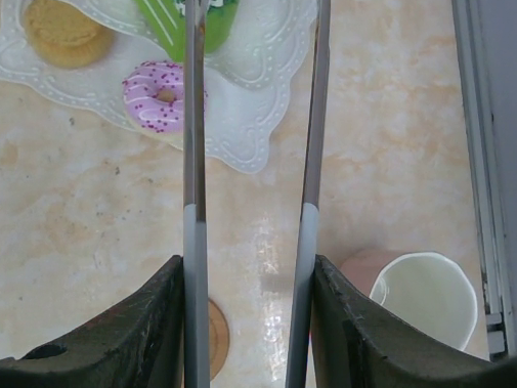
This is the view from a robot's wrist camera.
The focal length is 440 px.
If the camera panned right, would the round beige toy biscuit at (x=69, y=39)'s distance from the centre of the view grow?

yes

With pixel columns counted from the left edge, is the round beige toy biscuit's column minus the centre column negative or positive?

negative

